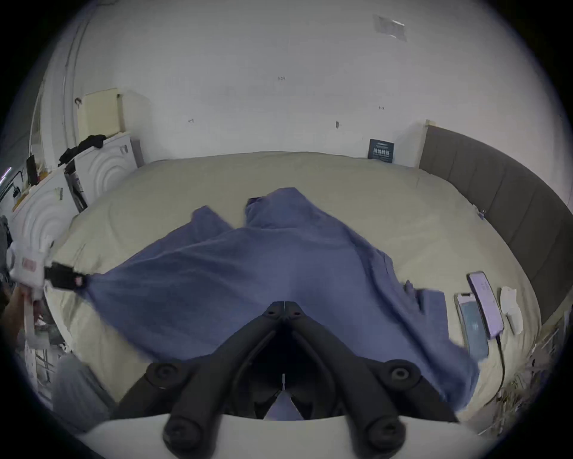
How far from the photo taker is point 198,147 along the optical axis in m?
1.024

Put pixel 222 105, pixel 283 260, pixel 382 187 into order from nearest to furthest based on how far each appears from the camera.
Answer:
1. pixel 283 260
2. pixel 382 187
3. pixel 222 105

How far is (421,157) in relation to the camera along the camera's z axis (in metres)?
0.790

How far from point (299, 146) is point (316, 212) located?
778 millimetres

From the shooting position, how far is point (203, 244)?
11.50 inches

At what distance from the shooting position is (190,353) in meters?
0.152

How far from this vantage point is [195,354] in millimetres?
153

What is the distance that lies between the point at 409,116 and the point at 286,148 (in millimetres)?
851

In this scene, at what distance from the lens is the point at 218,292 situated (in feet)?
0.741

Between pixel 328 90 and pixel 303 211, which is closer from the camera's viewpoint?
pixel 303 211

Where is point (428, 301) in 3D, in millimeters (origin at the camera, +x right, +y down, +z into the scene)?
(238, 121, 202)

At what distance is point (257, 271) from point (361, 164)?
74.1 centimetres

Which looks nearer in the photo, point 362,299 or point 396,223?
point 362,299

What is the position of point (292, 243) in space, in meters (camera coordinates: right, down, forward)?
(0.011, 0.023, 0.298)

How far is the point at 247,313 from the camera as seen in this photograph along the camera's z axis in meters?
0.205

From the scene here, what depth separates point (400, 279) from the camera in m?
0.247

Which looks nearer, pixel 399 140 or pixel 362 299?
pixel 362 299

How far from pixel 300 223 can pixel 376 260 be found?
16.4 centimetres

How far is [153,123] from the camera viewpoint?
892 mm

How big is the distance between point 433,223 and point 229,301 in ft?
1.691

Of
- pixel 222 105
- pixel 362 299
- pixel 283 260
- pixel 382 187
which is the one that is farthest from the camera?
pixel 222 105

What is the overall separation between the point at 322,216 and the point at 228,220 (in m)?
0.208

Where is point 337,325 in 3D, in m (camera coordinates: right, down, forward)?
(0.065, 0.122, 0.188)
